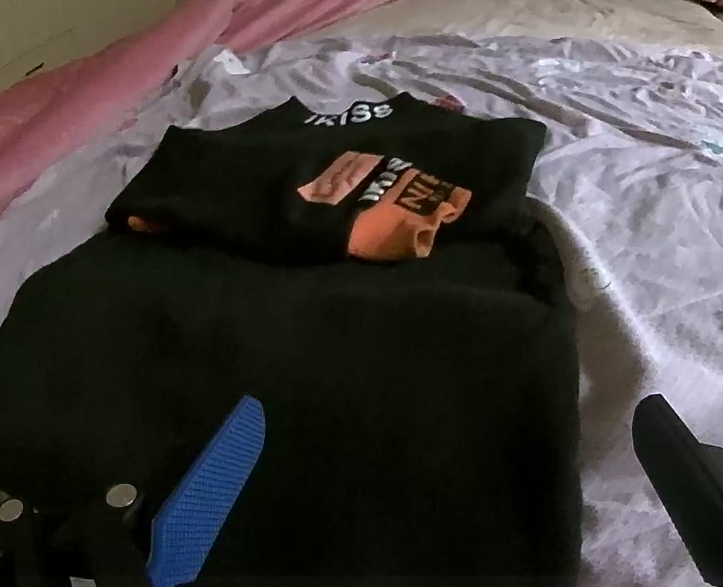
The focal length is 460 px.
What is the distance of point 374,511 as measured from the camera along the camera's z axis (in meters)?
0.17

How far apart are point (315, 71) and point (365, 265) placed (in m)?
0.45

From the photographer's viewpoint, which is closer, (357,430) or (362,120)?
(357,430)

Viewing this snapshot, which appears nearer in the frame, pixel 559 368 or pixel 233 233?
pixel 559 368

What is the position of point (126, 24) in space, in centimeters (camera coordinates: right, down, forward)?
(-147.0, -150.9, 210.1)

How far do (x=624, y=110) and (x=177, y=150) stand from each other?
48.2 cm

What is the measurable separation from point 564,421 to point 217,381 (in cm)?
16.8

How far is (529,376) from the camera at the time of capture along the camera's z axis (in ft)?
0.62

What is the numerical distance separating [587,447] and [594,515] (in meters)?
0.03

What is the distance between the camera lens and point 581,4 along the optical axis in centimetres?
97.3

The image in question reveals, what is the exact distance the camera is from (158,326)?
0.27 m

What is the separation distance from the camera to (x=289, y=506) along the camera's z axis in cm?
18.2

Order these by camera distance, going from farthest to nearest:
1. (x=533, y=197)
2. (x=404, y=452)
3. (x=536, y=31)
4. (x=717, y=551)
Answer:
(x=536, y=31)
(x=533, y=197)
(x=404, y=452)
(x=717, y=551)

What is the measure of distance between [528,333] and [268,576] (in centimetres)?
16.2

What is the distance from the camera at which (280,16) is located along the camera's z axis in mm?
950

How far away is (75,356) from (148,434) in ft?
0.32

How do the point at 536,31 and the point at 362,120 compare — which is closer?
the point at 362,120

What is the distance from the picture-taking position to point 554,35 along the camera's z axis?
2.374ft

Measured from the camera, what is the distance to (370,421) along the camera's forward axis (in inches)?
7.76

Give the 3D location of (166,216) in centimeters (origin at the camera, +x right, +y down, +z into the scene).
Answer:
(-16.1, -5.9, 34.5)

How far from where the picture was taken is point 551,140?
1.223 feet

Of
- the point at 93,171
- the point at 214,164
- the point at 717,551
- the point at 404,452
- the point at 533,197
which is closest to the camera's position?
the point at 717,551

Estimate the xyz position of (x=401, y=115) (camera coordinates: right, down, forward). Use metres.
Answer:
(0.035, -0.173, 0.424)
